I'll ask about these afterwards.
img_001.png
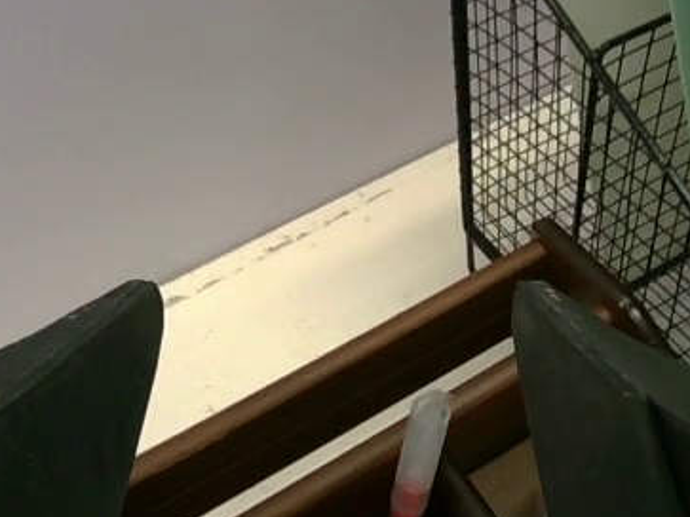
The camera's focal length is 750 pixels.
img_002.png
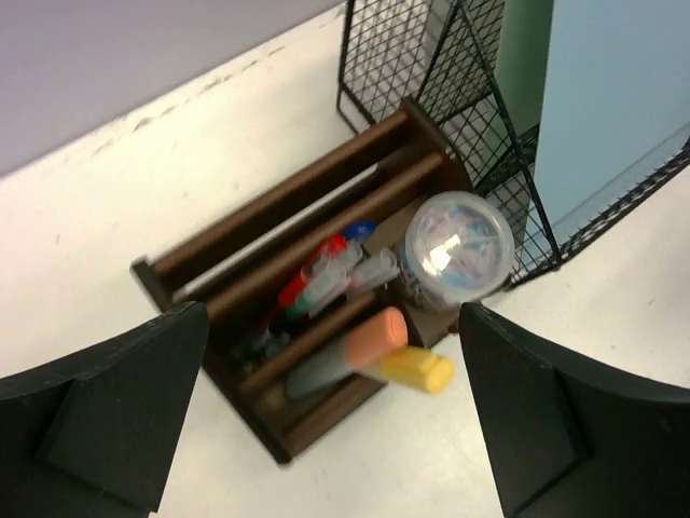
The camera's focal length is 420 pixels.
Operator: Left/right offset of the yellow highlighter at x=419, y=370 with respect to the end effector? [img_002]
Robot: I'd say 4.4cm to the right.
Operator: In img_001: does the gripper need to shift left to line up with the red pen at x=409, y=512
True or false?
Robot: False.
